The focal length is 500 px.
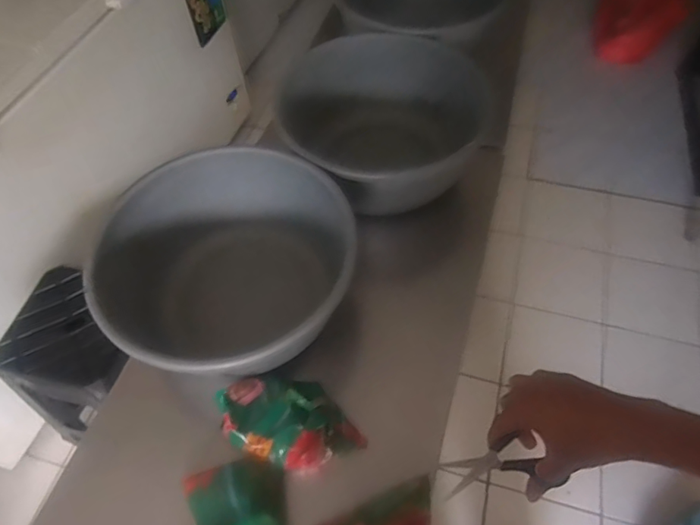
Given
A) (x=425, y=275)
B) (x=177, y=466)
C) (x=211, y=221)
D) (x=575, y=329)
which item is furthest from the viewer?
(x=575, y=329)

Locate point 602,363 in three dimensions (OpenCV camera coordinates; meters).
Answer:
(0.828, 0.330, 1.666)

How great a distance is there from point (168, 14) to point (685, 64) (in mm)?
2034

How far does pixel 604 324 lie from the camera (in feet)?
5.680

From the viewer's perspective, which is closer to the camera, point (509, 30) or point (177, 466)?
point (177, 466)

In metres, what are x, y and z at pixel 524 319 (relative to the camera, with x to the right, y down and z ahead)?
(0.591, 0.192, 1.718)

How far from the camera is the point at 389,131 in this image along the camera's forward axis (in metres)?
1.043

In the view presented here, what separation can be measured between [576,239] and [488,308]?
42.9cm

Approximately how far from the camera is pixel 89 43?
1.357 metres

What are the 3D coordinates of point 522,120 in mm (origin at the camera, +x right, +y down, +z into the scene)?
(694, -573, 2055)

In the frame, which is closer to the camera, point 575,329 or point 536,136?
point 575,329

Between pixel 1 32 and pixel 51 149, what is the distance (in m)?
0.323

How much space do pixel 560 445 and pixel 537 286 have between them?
1420 millimetres

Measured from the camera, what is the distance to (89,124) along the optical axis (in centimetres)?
138.3

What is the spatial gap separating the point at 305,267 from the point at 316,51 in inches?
18.36

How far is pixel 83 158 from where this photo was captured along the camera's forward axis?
4.523 ft

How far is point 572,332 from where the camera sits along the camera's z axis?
5.581ft

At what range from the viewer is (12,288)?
4.133ft

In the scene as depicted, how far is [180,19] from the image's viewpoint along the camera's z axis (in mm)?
1660

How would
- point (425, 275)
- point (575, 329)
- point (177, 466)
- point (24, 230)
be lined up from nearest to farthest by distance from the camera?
point (177, 466)
point (425, 275)
point (24, 230)
point (575, 329)

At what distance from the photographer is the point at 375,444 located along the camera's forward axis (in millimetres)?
750

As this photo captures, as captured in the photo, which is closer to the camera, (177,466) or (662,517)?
(177,466)

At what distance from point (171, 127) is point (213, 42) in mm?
413
